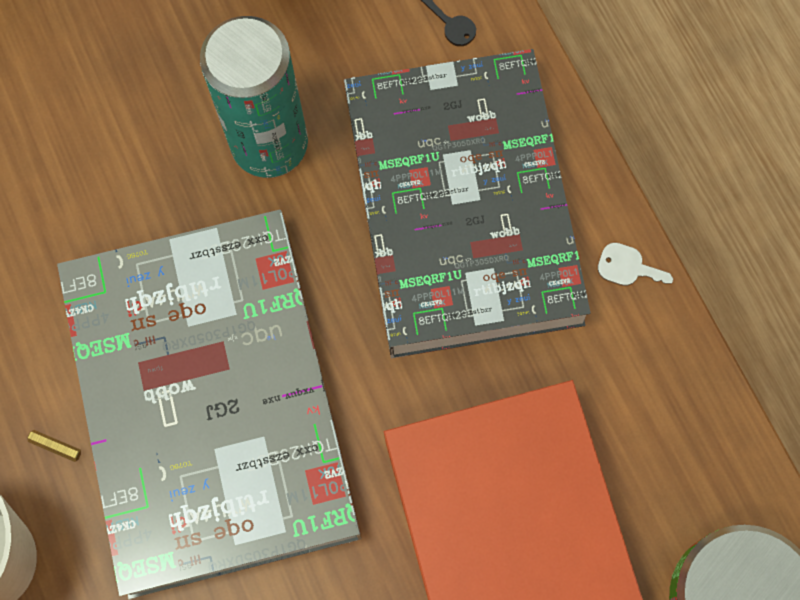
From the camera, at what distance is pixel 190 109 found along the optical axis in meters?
0.921

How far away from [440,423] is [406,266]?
0.107 meters

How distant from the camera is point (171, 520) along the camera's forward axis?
2.667ft

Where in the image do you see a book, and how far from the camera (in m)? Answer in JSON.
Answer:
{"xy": [205, 405], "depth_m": 0.833}

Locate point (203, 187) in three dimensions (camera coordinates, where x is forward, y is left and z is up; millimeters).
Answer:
(904, 133, 76)

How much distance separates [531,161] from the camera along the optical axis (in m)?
0.873

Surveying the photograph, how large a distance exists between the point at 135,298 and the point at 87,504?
0.438 feet

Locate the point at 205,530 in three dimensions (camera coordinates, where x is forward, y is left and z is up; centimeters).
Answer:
(81.1, 11.8, -14.0)

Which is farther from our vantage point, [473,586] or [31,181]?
[31,181]

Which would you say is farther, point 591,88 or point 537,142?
point 591,88

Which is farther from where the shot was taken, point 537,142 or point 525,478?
point 537,142

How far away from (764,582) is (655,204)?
828 mm

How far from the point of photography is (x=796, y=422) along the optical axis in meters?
1.485

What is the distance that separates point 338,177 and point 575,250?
170 millimetres

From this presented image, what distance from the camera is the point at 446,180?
2.854ft

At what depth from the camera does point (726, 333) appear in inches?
59.67

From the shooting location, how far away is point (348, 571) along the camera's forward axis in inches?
32.61

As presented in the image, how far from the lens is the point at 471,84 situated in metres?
0.889
